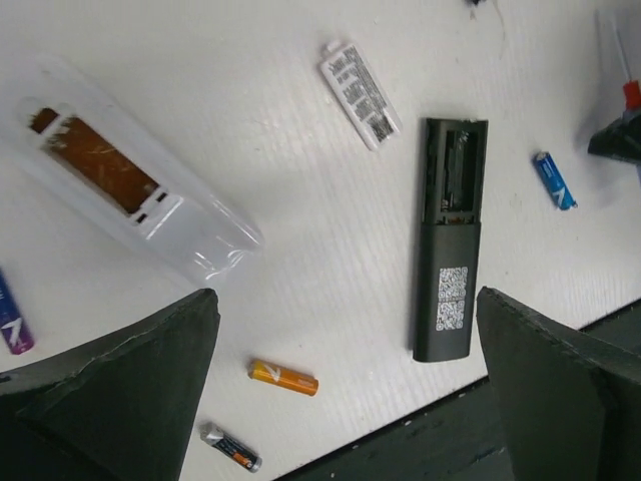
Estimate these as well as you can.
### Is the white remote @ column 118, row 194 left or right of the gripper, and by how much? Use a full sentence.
The left-right offset of the white remote @ column 118, row 194 with respect to the end effector is 4.2 in to the left.

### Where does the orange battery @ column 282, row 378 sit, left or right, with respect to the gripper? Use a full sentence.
The side of the gripper that the orange battery @ column 282, row 378 is on is the left.

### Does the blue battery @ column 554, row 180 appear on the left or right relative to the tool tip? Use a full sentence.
The lateral correction needed for the blue battery @ column 554, row 180 is to the right.

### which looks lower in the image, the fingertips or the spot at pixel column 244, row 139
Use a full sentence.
In the image, the fingertips appear lower than the spot at pixel column 244, row 139.

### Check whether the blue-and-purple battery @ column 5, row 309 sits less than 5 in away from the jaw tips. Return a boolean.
False

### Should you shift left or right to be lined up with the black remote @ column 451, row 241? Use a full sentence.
In the photo, the black remote @ column 451, row 241 is found to the right of the gripper.

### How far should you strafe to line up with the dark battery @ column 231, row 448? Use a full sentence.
Measured left/right from the fingertips, the dark battery @ column 231, row 448 sits 2.8 in to the left.

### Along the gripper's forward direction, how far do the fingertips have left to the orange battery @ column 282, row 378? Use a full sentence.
Along where the gripper points, the separation between its tips and the orange battery @ column 282, row 378 is 0.9 in.

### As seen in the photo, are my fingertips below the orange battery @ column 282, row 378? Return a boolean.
False.

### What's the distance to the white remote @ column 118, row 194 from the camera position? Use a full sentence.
From where the picture was taken, the white remote @ column 118, row 194 is about 7.8 in away.

